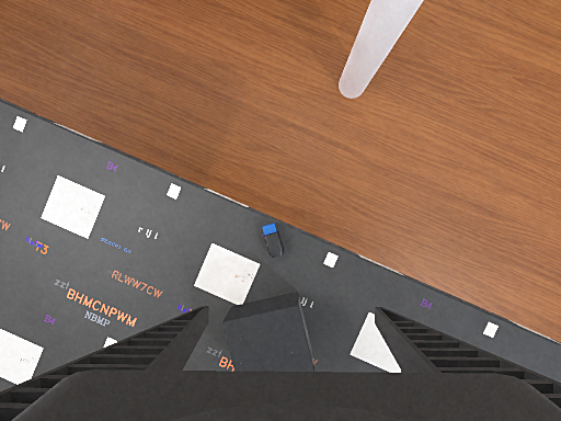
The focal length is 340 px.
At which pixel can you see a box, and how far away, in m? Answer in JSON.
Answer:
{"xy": [268, 336], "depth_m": 0.346}

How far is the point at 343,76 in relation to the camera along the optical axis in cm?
105.1

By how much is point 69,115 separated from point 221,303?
113.4 cm

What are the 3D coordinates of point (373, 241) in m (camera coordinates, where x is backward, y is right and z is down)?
(-1.175, 0.320, 0.108)

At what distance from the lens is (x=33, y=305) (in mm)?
409

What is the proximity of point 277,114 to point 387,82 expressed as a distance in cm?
38.7

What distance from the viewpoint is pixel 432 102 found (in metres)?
1.15

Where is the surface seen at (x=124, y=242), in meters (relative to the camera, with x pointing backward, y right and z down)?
(-0.402, -0.185, 0.038)

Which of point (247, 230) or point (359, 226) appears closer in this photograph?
point (247, 230)

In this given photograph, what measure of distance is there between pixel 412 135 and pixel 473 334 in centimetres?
89.3

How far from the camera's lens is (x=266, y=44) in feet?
3.82

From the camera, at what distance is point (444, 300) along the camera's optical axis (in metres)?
0.39

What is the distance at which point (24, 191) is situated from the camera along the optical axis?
0.40 metres

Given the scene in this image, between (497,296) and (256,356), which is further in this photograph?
(497,296)

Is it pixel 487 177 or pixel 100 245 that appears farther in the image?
pixel 487 177

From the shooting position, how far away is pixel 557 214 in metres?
1.15

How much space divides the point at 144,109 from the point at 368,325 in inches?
43.12

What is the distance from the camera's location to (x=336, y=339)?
1.303 feet

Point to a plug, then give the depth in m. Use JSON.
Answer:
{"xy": [273, 240], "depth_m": 0.382}
